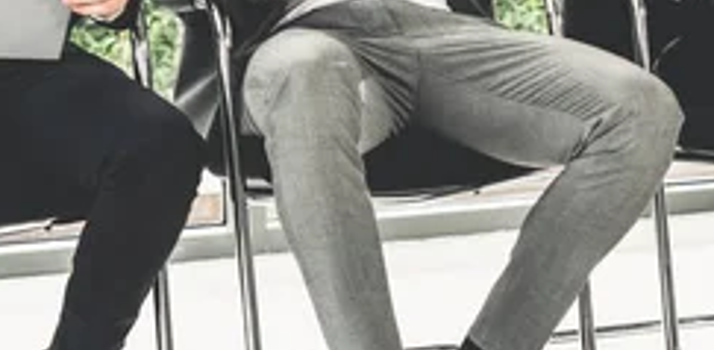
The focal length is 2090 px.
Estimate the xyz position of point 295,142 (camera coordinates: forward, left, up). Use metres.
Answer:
(2.59, 0.08, 0.04)

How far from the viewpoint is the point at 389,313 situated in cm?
260

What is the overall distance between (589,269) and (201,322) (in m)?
1.40

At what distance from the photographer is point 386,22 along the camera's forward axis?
288cm

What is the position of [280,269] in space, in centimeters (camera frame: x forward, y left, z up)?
(460, 17, -21)

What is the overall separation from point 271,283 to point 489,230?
0.72 meters

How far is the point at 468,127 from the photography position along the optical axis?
2806mm

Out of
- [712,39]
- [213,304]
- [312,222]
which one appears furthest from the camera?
[213,304]

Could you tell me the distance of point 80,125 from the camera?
2.65 metres

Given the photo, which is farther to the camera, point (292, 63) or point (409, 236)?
point (409, 236)

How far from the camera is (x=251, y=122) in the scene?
2.77 m

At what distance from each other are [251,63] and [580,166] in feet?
1.48

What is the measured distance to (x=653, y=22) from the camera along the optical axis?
3.15 meters

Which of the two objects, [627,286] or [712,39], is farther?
[627,286]

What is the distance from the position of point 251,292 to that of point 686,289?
1525mm

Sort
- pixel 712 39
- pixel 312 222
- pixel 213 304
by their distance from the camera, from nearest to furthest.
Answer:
pixel 312 222
pixel 712 39
pixel 213 304

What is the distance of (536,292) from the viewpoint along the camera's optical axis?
2740 millimetres

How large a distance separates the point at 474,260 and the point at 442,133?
181 centimetres

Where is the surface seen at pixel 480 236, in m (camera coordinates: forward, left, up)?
(4.92, -0.29, -0.15)

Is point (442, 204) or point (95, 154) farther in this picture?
point (442, 204)

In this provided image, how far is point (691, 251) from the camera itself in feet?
15.2

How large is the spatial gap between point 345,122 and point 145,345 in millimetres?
1281

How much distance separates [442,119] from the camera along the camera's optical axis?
2.84m
